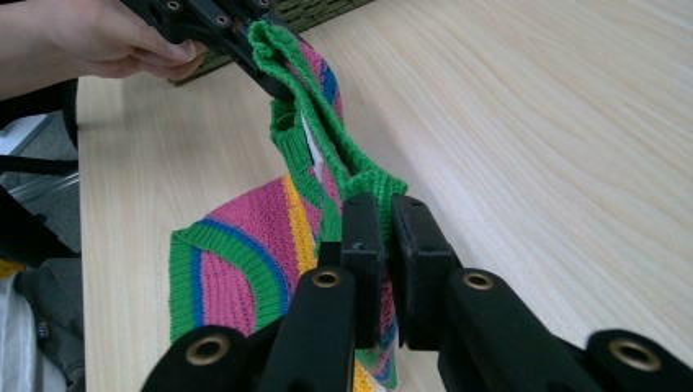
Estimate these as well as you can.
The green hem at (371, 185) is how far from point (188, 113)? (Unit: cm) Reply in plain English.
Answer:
Around 29.4 centimetres.
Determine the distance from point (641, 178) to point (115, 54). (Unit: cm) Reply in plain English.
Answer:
35.1 centimetres
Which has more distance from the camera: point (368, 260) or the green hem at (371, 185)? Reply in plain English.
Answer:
The green hem at (371, 185), by depth.
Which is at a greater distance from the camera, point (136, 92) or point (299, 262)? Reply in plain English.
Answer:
Farther: point (136, 92)
